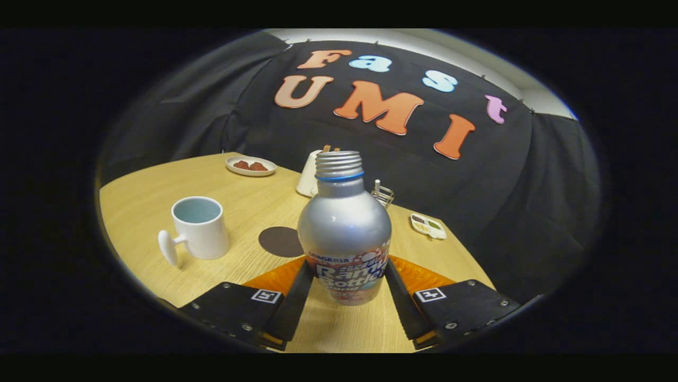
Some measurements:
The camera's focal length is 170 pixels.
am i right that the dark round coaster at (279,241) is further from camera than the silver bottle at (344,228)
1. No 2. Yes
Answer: 2. Yes
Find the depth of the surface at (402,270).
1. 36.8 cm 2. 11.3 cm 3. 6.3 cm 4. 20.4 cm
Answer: 2. 11.3 cm
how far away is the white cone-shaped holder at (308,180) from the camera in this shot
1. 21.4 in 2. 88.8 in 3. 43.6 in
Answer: 1. 21.4 in
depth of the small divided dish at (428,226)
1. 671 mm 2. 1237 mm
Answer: 1. 671 mm
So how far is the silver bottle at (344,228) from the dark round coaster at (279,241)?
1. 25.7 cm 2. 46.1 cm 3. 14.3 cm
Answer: 1. 25.7 cm
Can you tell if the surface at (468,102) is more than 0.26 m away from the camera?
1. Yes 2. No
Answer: 1. Yes
